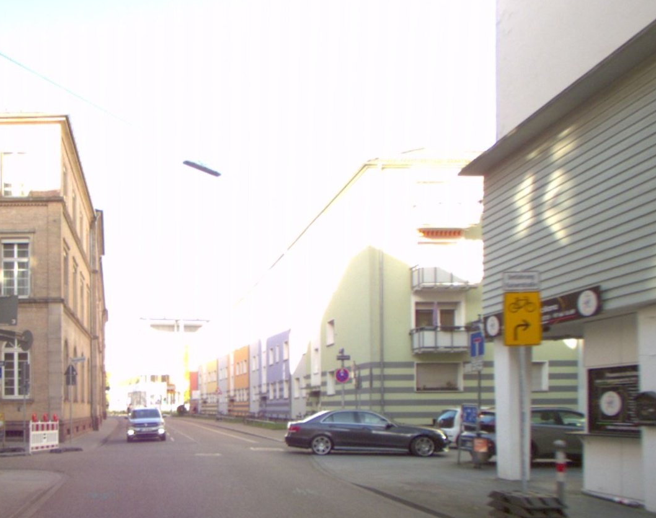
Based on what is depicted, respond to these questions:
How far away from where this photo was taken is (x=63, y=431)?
20.2 m

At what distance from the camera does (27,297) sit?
859 inches

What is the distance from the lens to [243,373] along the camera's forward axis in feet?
187

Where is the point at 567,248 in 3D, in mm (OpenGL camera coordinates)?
(3624, 3, -11227)

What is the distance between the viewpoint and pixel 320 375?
3390 centimetres

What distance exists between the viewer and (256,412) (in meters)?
43.9

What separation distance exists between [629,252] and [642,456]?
120 inches

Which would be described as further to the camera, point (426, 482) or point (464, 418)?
point (464, 418)

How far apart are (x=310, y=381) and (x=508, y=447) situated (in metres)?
23.8

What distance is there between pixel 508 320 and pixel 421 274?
20.1 meters

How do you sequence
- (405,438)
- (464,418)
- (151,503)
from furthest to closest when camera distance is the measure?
1. (405,438)
2. (464,418)
3. (151,503)

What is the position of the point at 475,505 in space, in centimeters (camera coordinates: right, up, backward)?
(226, -384, -930)

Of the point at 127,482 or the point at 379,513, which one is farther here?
the point at 127,482

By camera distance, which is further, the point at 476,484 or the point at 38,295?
the point at 38,295

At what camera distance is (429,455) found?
738 inches

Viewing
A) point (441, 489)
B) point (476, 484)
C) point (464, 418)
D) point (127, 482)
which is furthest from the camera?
point (464, 418)

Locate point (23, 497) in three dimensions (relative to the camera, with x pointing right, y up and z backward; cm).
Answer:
(-515, -395, -828)

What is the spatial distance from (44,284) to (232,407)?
42.6 metres

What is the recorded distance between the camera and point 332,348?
105 feet

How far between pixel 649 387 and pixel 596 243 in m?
2.32

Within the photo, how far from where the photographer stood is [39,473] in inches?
463

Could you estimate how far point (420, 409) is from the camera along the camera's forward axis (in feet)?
88.3

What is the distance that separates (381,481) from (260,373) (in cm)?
3857
